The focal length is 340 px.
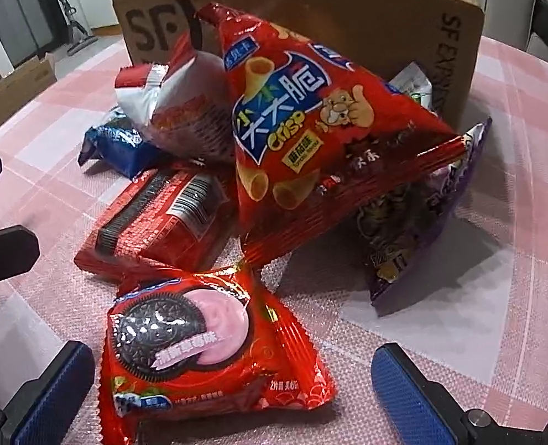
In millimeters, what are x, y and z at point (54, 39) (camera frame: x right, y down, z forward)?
(-1823, -1667, 2186)

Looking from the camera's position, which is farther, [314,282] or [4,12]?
[4,12]

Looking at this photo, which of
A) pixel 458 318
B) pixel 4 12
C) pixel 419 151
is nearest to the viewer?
pixel 419 151

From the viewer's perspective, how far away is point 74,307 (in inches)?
6.44

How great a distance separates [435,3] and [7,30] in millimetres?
3064

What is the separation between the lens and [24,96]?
1.161 metres

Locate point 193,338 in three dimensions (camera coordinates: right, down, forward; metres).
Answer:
(-0.029, 0.042, 0.116)

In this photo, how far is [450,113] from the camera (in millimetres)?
173

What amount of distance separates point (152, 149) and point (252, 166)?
4.07 inches

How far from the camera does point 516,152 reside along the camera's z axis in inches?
9.07

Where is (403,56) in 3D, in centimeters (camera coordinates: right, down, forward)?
(7.2, -9.1, 16.0)

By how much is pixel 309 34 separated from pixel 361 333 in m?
0.160

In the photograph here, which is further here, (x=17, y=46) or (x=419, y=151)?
(x=17, y=46)

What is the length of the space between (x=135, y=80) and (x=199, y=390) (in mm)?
169

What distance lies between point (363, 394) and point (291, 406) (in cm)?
3.7

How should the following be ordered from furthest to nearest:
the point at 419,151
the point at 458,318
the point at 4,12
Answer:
the point at 4,12, the point at 458,318, the point at 419,151

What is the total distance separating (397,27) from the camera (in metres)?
0.149

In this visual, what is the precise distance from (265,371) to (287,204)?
2.53 inches

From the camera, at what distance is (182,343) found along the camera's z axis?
11.5 cm

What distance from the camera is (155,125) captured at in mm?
164

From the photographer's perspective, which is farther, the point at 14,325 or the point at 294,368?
the point at 14,325

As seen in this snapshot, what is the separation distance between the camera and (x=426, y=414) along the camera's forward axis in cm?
7.2

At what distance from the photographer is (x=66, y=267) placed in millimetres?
183
